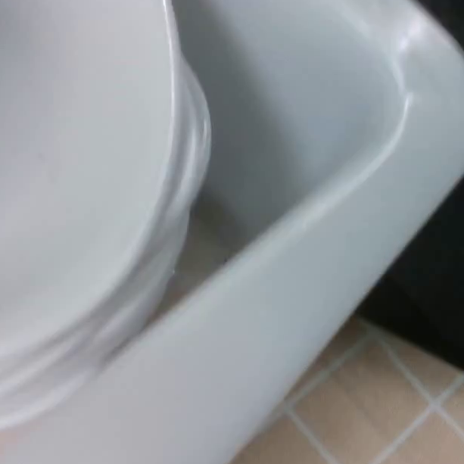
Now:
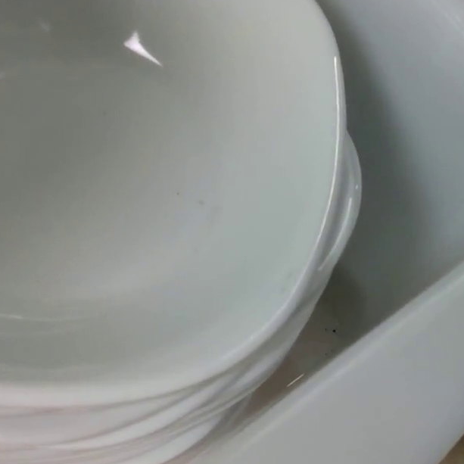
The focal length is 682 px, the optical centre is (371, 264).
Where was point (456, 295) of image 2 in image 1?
[295, 240]
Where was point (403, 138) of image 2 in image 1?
[262, 73]
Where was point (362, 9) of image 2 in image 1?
out of view
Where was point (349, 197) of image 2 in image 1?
[198, 144]
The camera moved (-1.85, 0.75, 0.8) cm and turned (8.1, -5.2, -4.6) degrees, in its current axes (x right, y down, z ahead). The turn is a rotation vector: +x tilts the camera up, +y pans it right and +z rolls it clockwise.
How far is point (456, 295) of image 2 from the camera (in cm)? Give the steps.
Match in image 1: (295, 240)
Lens distortion: small
With the camera's turn undone = (295, 240) rotated by (-8.1, 5.2, 4.6) degrees = (355, 333)
Parallax in x = 355 − 456 = -101 px
Pixels from centre = 355 − 371 = -16 px
Depth = (focal length × move right − pixels from centre × move ahead) / parallax = (682 × (-1.85) − (-16) × 0.8) / (-101) = (-1261.7 − (-12.8)) / (-101) = -1248.9 / (-101) = 12.4 cm
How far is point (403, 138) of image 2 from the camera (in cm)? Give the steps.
Match in image 1: (262, 73)
Lens distortion: small
With the camera's turn undone = (262, 73) rotated by (-8.1, 5.2, 4.6) degrees = (338, 170)
Parallax in x = 338 − 403 = -65 px
Pixels from centre = 338 − 371 = -33 px
Depth = (focal length × move right − pixels from centre × move ahead) / parallax = (682 × (-1.85) − (-33) × 0.8) / (-65) = (-1261.7 − (-26.4)) / (-65) = -1235.3 / (-65) = 19.0 cm
